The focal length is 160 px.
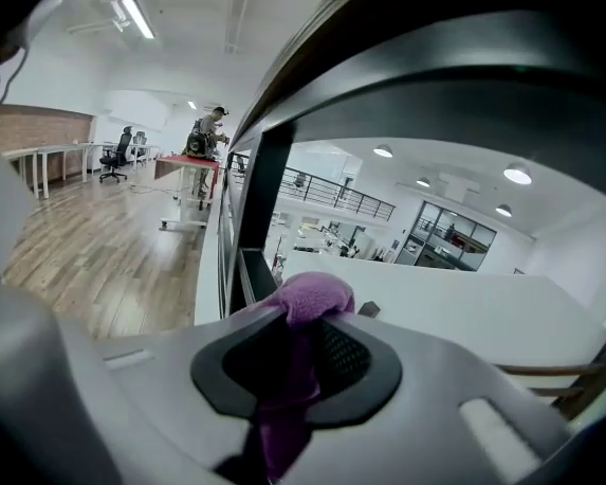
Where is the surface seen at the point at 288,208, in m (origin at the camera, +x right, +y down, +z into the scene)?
(-0.419, -0.970, 4.373)

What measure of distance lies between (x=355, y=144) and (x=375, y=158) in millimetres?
1074

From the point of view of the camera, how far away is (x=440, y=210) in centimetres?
511.2

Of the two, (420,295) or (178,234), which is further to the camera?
(178,234)

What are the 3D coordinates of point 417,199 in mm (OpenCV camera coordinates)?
(4835, -1737, 5675)

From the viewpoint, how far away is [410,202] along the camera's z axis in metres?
5.896

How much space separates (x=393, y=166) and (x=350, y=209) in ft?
8.146

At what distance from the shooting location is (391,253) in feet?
21.640

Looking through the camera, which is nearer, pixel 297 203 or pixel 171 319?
pixel 171 319

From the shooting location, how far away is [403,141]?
3.824 meters

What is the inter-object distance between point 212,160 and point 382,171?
5.736 metres

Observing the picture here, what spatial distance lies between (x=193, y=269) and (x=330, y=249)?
5.656m

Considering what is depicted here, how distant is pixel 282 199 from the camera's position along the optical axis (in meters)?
4.159

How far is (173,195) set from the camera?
2307mm

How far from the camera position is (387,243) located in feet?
22.252

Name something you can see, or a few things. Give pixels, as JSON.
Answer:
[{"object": "purple cloth", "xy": [314, 293]}]

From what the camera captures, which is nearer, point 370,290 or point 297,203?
point 370,290

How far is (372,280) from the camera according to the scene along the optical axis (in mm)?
1632
